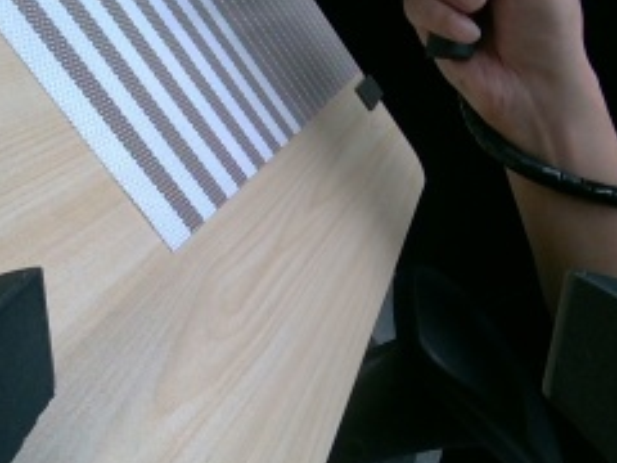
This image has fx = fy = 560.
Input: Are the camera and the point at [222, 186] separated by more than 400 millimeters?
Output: no
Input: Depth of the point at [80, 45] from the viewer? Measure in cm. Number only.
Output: 20.6
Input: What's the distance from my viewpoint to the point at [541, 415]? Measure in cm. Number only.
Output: 45.9
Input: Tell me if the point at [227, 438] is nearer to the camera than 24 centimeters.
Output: yes
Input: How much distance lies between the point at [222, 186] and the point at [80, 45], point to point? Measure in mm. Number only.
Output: 78
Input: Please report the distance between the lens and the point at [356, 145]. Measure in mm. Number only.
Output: 379
